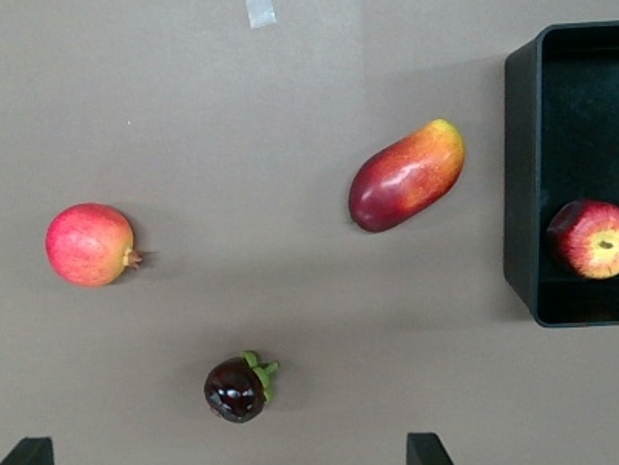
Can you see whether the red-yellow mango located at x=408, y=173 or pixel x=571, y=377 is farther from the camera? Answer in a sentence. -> Out of the red-yellow mango located at x=408, y=173 and pixel x=571, y=377, the one further from the camera is pixel x=571, y=377.
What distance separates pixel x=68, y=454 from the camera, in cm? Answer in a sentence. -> Seen from the camera, pixel x=68, y=454 lies at a depth of 62.4 centimetres.
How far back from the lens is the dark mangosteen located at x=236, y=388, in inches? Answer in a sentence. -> Looking through the camera, the dark mangosteen located at x=236, y=388 is about 21.9 inches away.
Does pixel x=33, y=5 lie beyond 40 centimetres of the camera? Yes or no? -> Yes
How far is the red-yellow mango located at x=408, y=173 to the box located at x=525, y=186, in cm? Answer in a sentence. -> A straight line from the red-yellow mango located at x=408, y=173 to the box located at x=525, y=186 would be 9.8 centimetres long.
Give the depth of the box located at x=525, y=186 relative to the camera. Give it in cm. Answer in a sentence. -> The distance from the camera to the box located at x=525, y=186 is 51.5 centimetres.
